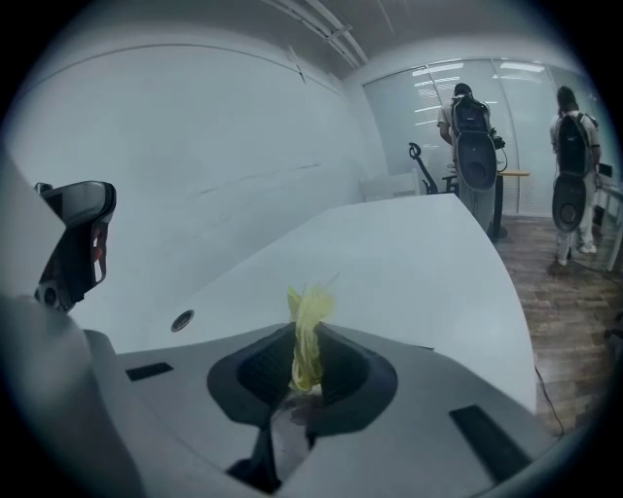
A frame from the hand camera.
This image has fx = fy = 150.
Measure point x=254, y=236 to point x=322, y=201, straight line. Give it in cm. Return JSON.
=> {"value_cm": 65.4}
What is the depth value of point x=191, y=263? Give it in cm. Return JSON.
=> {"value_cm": 53.1}
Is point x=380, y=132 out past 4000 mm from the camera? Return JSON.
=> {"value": false}
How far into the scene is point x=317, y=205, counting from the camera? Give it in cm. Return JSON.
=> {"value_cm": 111.9}
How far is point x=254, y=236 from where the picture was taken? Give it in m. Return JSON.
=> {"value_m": 0.755}
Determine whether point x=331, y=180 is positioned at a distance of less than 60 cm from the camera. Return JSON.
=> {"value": false}
